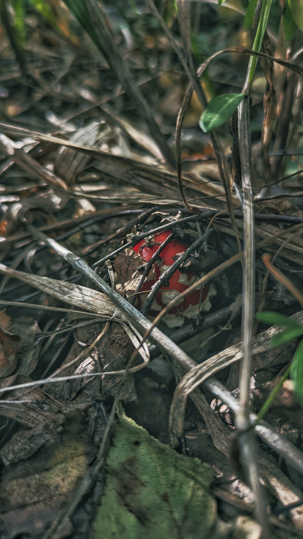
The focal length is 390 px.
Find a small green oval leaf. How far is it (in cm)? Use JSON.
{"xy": [219, 111], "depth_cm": 19.0}
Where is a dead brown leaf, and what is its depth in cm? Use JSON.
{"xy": [97, 363], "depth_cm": 23.4}
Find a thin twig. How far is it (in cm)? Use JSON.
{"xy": [152, 232], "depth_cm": 25.8}
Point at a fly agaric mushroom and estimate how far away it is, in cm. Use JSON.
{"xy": [174, 283], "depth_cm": 25.3}
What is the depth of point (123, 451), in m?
0.202
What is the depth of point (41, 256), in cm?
31.0
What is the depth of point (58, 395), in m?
0.230
